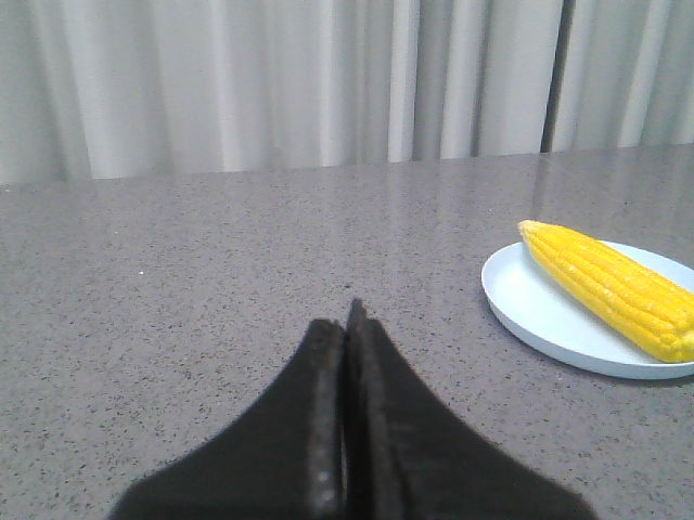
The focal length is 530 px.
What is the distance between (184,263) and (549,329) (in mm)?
325

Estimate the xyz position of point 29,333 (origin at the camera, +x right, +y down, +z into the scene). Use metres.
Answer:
(-0.240, 0.073, 0.405)

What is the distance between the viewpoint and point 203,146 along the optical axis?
754 mm

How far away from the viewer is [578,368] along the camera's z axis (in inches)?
14.26

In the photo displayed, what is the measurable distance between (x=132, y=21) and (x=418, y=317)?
53.2 centimetres

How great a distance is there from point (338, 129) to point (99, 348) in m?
0.479

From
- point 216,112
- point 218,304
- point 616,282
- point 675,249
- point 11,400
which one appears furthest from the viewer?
point 216,112

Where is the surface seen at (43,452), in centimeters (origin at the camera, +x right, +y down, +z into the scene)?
(-17.2, 12.2, 30.2)

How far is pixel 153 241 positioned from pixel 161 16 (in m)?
0.316

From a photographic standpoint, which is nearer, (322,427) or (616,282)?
(322,427)

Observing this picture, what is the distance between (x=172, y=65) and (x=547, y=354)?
587 mm

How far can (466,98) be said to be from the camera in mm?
786

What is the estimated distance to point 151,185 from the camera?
27.61 inches

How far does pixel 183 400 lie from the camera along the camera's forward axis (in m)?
0.339

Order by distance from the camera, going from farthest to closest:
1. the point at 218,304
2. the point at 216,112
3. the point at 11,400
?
the point at 216,112, the point at 218,304, the point at 11,400

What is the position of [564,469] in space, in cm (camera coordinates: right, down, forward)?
(11.7, 12.6, 28.9)

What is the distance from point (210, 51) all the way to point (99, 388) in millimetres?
485

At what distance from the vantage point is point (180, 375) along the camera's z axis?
1.183 ft

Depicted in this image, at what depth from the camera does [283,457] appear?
2.60 inches

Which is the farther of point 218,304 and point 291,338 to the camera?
point 218,304

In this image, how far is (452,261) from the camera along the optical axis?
19.83 inches

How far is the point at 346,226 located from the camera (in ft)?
1.900

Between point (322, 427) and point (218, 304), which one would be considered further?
point (218, 304)
